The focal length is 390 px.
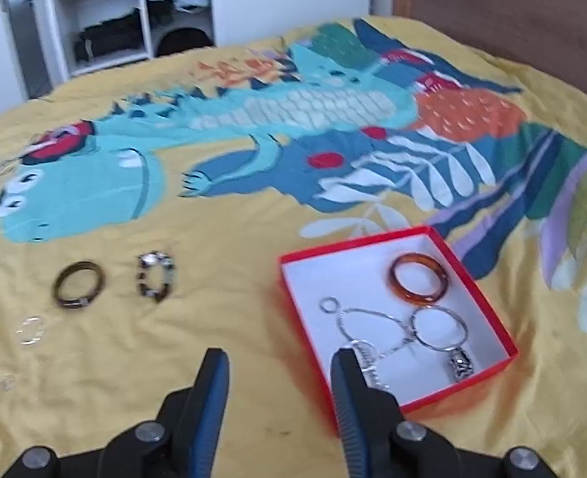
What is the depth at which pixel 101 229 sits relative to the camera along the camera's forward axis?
51.9 cm

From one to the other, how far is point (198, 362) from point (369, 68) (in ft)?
2.849

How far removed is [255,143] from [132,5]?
4.578 feet

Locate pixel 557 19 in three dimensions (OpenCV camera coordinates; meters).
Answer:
(0.722, -0.609, 0.740)

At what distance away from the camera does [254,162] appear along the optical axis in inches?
25.18

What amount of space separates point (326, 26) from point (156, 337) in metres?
1.101

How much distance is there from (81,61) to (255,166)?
1.364 m

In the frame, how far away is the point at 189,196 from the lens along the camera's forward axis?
1.888ft

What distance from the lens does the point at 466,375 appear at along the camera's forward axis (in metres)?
0.352

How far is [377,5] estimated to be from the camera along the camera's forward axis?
1.550 meters

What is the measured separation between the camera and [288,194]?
1.860 ft

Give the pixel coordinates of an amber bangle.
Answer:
[418,278]

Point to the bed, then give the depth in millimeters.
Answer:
[223, 476], 283 millimeters

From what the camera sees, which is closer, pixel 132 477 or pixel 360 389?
pixel 132 477

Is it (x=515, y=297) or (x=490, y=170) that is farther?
(x=490, y=170)

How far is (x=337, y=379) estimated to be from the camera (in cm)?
10.4

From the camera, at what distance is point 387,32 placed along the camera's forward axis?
1.006m

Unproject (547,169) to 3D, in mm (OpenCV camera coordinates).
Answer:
(429, -122, 543)
